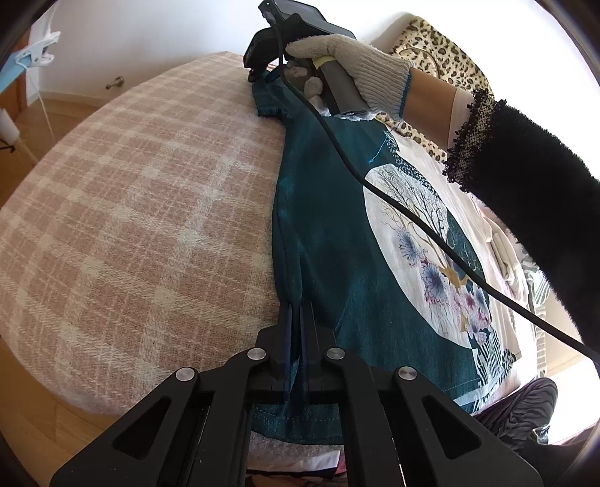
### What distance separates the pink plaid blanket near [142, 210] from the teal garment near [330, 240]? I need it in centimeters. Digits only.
13.1

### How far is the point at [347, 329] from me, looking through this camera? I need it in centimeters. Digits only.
13.3

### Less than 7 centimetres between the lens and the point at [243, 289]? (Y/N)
N

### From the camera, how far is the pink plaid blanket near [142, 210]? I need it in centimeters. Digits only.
12.2

